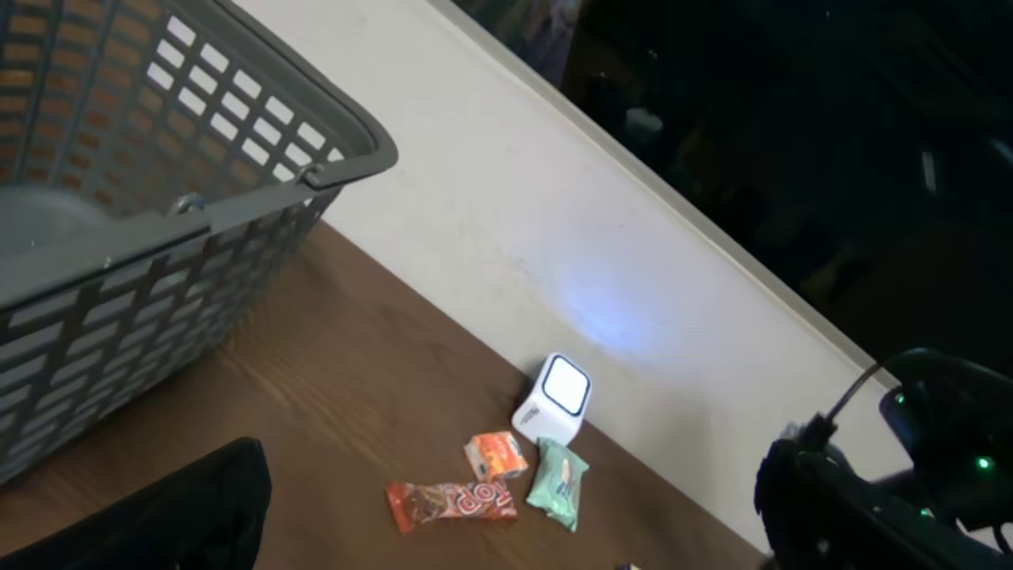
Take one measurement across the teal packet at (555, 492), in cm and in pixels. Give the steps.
True size ≈ 9.7 cm
Edge pixels: (551, 517), (564, 447)
Size in pixels = √((564 − 551)² + (517 − 447)²) = 71 px
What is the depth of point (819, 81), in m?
0.697
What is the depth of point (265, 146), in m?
0.457
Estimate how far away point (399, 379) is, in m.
0.652
